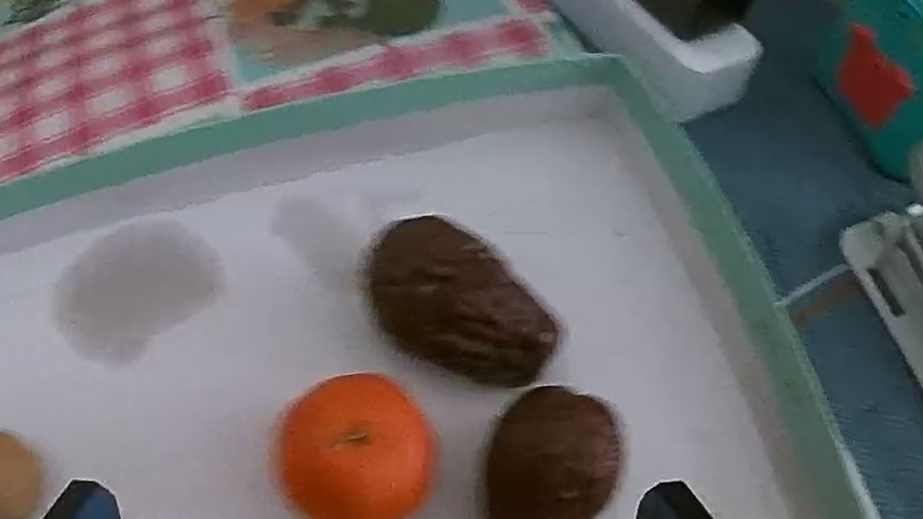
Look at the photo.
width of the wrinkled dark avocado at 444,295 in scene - 3 cm
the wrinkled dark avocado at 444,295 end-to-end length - 5 cm
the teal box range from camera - 17 cm
